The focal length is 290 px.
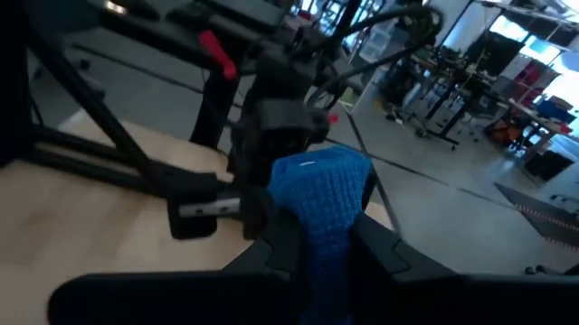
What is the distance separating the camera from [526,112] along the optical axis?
191.26 inches

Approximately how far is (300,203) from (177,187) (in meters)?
0.165

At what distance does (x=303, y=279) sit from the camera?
8.4 centimetres

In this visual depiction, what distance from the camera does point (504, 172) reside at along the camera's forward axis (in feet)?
15.003

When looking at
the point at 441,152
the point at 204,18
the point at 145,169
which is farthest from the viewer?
the point at 441,152

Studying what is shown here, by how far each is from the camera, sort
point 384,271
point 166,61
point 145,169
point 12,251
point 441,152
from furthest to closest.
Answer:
point 441,152 > point 166,61 > point 145,169 > point 12,251 > point 384,271

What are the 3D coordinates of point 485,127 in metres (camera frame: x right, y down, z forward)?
(3.650, -0.680, 5.488)

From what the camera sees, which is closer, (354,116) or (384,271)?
(384,271)

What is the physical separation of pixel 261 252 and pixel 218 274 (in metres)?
0.032

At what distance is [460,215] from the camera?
2863 millimetres

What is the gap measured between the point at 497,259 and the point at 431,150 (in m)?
1.826

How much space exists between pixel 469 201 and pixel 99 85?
3.636 m

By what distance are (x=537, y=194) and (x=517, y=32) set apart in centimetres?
253.8

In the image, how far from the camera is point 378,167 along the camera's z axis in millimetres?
2959

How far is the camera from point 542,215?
12.298 feet

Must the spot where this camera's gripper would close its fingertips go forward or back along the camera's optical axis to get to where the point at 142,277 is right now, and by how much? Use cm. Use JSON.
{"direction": "back", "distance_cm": 7.4}

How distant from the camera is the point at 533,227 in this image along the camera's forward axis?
3342 millimetres

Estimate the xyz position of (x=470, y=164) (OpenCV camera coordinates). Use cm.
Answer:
(256.8, 1.5, 417.9)

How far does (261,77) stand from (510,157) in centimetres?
633.3

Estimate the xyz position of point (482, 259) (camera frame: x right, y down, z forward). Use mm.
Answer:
(1572, 792, 2394)

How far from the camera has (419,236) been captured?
7.493 feet

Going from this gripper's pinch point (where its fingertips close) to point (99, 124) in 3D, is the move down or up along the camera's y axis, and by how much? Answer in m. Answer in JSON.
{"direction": "up", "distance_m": 0.077}

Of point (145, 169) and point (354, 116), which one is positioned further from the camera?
point (354, 116)

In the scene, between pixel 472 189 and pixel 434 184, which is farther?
pixel 472 189

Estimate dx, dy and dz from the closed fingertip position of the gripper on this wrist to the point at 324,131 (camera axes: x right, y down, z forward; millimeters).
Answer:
(18, -47, 148)

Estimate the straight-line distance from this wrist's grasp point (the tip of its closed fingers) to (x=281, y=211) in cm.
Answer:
2.2

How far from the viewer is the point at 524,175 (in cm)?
491.6
